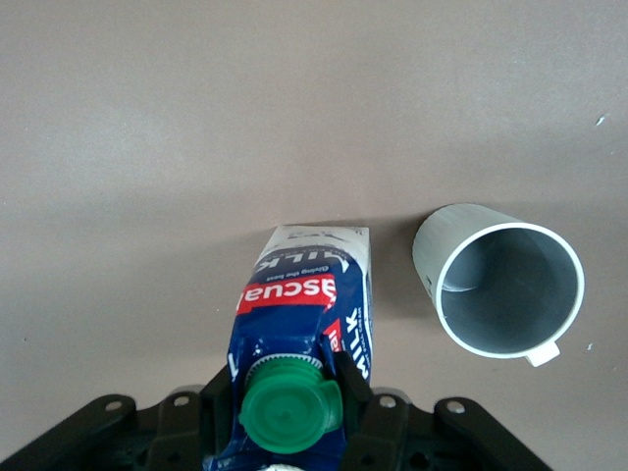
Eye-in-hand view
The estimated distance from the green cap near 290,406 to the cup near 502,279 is nine inches.
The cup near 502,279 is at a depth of eleven inches.
